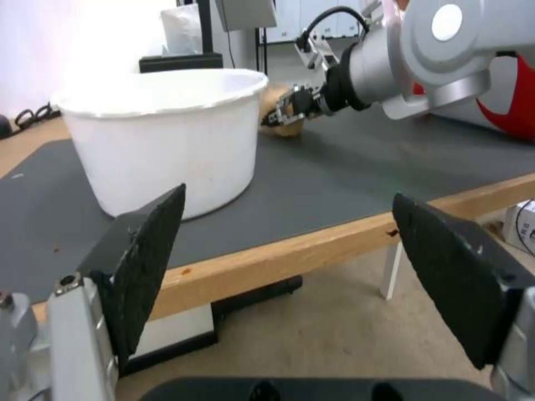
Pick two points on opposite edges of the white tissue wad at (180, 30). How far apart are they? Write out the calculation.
Physical size ≈ 8.9 cm
Edges: (164, 33), (200, 28)
Apparent size = √((200 − 164)² + (33 − 28)²) = 36 px
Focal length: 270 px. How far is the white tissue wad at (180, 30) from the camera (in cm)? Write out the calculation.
Distance from the camera = focal length × physical size / apparent size = 270 × 8.9 / 36 = 66.8 cm
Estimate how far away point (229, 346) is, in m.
1.142
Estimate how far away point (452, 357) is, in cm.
108.2
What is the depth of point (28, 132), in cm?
59.2
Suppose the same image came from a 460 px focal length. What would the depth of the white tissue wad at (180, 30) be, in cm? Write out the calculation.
Distance from the camera = focal length × physical size / apparent size = 460 × 8.9 / 36 = 113.7 cm
